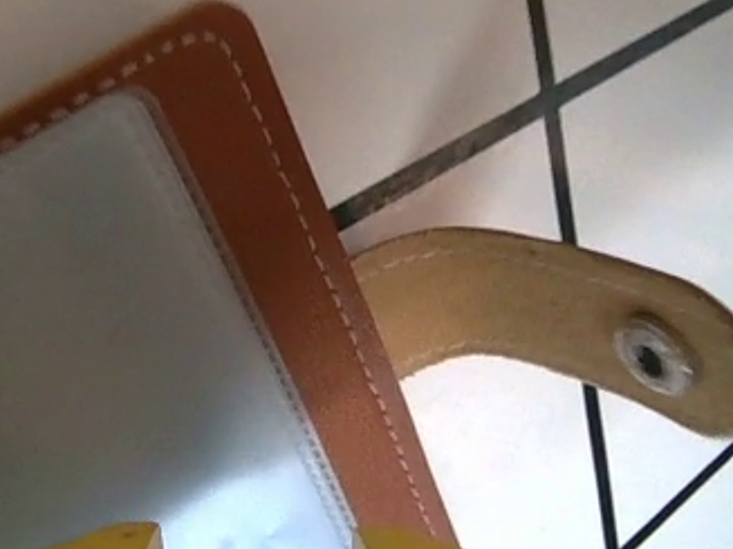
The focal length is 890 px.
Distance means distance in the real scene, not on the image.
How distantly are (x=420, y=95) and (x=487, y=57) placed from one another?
0.014 metres

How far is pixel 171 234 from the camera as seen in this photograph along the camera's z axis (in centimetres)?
9.8

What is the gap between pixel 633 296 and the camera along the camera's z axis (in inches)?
4.32

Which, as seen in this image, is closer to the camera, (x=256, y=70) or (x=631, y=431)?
(x=256, y=70)

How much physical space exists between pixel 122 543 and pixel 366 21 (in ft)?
0.238

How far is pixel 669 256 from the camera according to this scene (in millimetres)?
178

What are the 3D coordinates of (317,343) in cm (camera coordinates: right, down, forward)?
(-0.6, 0.9, 11.4)

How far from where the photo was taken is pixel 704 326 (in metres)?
0.103

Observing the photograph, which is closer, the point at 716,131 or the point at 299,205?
the point at 299,205

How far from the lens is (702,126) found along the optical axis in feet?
0.577

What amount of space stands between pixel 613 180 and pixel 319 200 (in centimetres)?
7.2

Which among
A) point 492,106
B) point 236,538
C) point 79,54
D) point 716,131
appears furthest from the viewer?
point 716,131

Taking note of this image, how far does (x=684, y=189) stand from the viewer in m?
0.177

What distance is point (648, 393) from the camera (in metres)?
0.111

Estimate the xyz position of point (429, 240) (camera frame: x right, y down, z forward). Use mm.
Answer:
(9, -5, 128)

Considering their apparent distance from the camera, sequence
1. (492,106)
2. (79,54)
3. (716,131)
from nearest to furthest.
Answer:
(79,54), (492,106), (716,131)

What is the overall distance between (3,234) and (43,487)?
2.9 cm

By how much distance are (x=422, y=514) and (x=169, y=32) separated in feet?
0.262

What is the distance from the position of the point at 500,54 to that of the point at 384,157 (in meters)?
0.026

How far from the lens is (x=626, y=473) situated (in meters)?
0.187

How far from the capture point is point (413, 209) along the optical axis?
131 millimetres

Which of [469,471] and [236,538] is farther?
[469,471]

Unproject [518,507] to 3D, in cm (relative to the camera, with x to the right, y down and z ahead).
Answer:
(2.7, 4.2, 16.5)
